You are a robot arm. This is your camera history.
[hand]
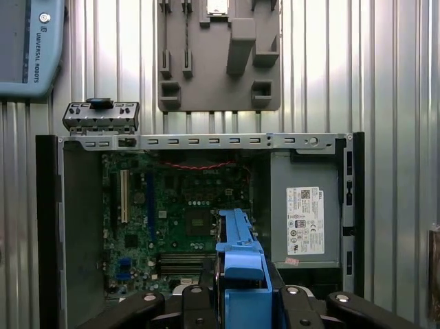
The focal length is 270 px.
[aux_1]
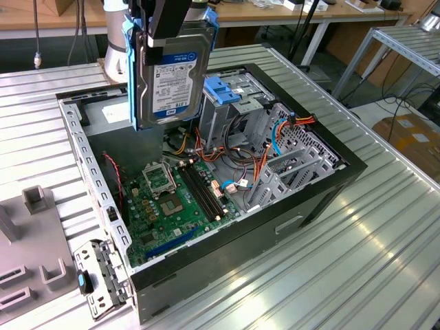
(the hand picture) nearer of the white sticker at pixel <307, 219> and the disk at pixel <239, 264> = The disk.
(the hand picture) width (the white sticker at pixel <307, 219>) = 0.042 m.
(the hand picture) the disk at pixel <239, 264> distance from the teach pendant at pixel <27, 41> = 0.505 m.
